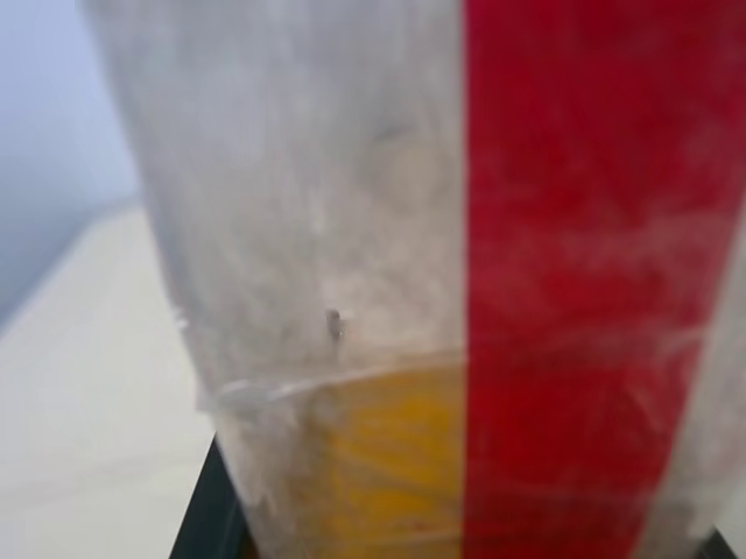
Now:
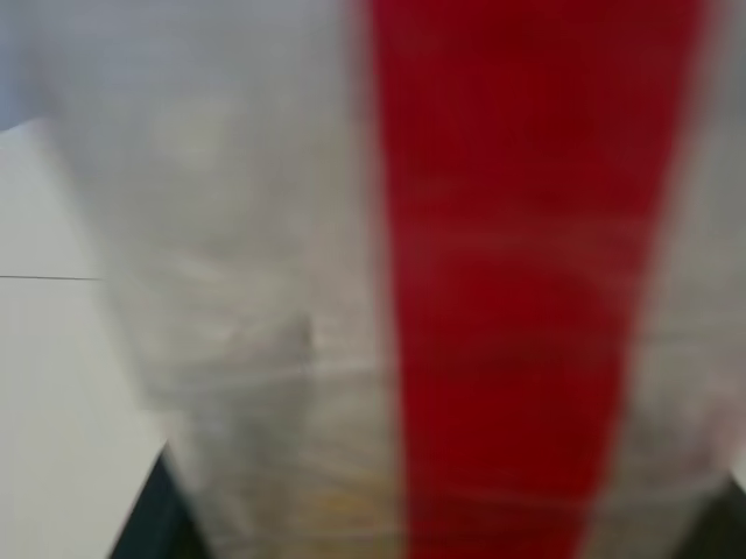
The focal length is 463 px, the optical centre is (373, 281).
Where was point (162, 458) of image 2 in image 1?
on the gripper
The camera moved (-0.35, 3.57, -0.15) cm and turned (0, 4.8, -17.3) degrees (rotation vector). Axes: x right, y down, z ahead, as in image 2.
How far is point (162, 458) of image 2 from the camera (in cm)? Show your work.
Same point in image 1: it moves with the camera, so can't triangulate
Depth by eye: about 6.9 cm
